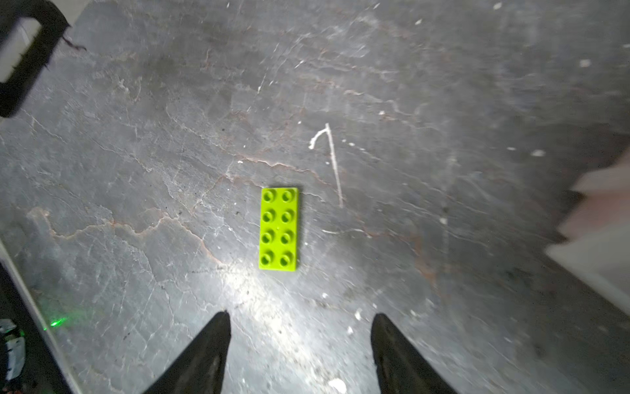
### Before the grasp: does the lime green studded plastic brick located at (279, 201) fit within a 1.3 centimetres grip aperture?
no

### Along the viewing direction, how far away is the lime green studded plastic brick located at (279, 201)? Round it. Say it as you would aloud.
eighteen centimetres

